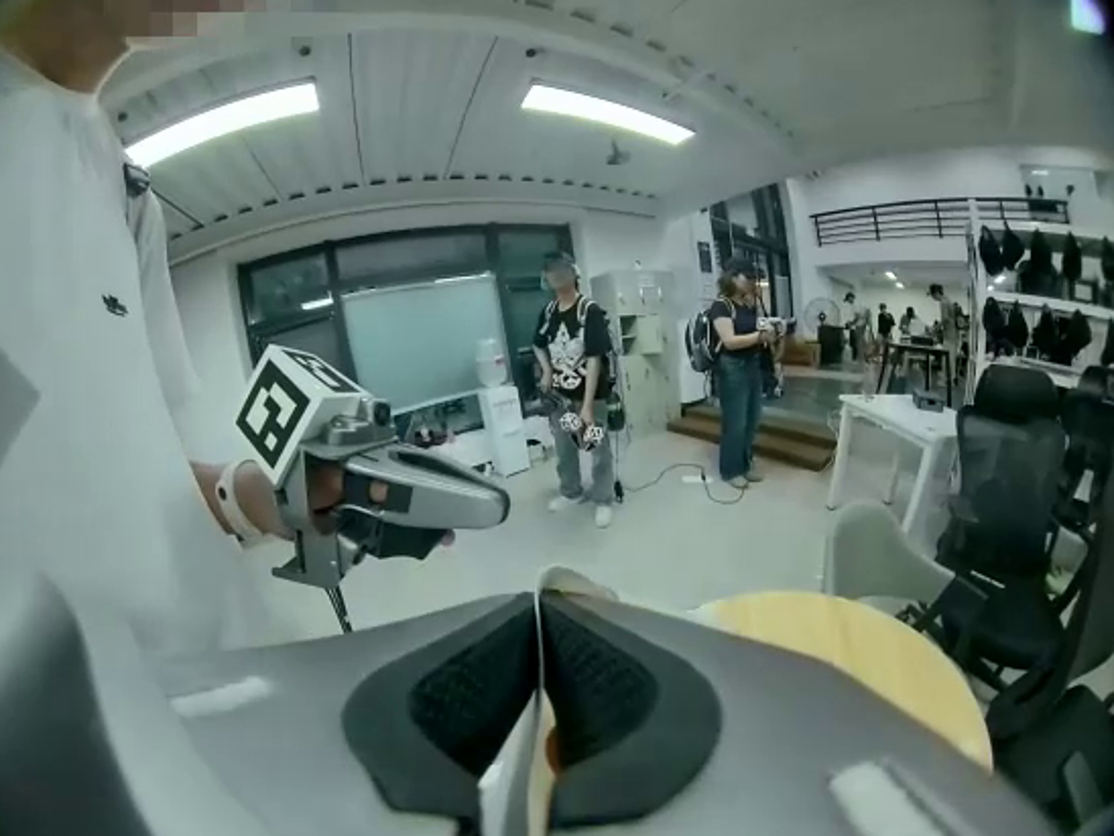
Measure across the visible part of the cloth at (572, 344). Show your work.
Physical size: about 51.4 cm
Opposite edges: (566, 311), (583, 394)
Size in pixels = sqrt((583 - 566)^2 + (394 - 311)^2) = 85 px
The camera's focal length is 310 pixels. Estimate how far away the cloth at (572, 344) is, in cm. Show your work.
Depth = focal length * physical size / size in pixels = 310 * 51.4 / 85 = 187.5 cm
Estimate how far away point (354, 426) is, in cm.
18.2
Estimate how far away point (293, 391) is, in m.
0.151
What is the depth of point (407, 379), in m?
3.013
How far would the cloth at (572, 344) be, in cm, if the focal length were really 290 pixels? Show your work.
Depth = focal length * physical size / size in pixels = 290 * 51.4 / 85 = 175.4 cm
